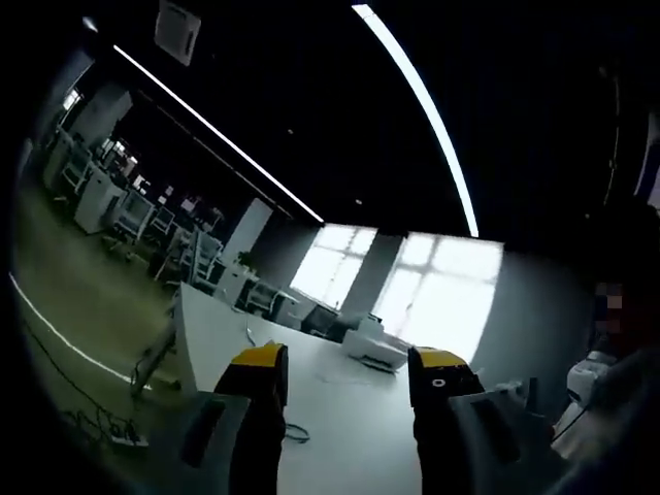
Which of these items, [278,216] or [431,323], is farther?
[278,216]

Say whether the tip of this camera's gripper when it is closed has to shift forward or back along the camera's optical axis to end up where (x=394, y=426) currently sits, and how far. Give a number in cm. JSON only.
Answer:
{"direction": "forward", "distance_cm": 31.9}

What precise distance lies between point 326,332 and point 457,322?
1.82 meters

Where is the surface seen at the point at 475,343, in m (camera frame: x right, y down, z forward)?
(1.680, 1.231, 2.207)

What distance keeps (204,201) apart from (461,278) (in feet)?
18.77

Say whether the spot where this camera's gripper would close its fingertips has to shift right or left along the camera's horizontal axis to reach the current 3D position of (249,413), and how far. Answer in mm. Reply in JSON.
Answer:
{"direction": "left", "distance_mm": 28}

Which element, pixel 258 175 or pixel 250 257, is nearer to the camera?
pixel 250 257

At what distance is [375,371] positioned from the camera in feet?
3.52

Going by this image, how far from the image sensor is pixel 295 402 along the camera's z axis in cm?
40.1

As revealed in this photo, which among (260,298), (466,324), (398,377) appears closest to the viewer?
(398,377)

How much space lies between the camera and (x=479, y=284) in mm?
2576

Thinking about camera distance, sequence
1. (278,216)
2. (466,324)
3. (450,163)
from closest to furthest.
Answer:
(450,163) → (466,324) → (278,216)

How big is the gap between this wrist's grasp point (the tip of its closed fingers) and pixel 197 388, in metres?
0.34

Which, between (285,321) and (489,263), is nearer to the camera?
(489,263)

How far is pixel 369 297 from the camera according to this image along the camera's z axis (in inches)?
137.89

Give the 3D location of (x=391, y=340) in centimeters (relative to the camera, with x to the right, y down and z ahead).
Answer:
(67.9, 135.1, 289.8)

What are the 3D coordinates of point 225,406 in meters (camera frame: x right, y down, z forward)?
(-0.040, 0.053, 0.049)

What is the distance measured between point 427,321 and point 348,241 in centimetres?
237.3

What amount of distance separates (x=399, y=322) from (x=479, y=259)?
1.51 metres

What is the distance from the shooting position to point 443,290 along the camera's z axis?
286.6 centimetres

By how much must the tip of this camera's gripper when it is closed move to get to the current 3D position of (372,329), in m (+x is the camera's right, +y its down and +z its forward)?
(0.217, 0.570, 1.434)

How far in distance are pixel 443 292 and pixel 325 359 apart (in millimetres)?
2463

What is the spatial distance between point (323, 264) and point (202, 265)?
2.58 metres

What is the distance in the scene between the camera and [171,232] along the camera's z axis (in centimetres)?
377.5

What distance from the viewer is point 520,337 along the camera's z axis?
185.4 centimetres

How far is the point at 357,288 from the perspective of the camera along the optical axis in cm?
375.6

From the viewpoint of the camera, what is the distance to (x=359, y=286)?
374.2 centimetres
